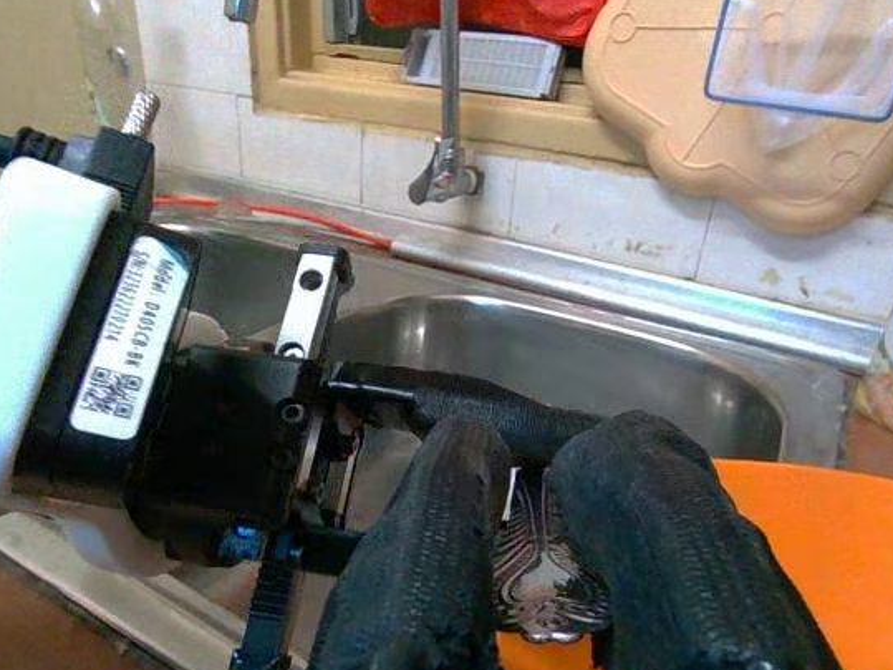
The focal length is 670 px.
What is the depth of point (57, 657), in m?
0.227
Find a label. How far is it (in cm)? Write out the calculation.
Location: (125, 337)
Endpoints: (100, 434), (165, 246)
Span in pixels = √((165 − 100)² + (434 − 246)²) = 199 px
Actual span ≈ 3.1 cm
Depth = focal length × actual span ÷ span in pixels = 670 × 3.1 ÷ 199 = 10.4 cm
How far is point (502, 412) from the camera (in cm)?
15.7
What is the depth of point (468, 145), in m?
0.659
